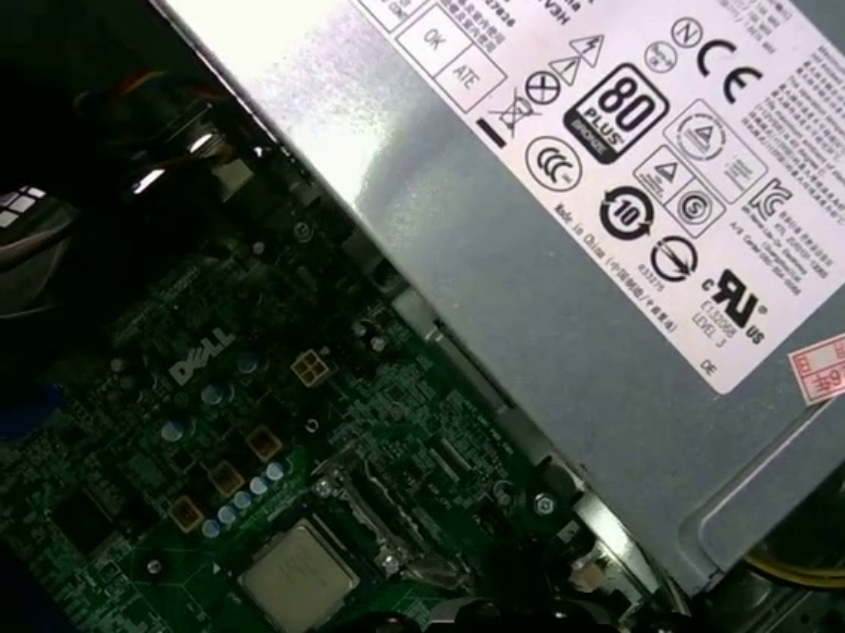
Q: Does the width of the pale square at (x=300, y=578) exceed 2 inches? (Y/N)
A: N.
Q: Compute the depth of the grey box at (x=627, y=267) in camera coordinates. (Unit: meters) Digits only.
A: 0.074
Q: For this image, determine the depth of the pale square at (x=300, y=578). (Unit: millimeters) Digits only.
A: 205
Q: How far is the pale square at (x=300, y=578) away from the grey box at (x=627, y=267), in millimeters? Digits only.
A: 179
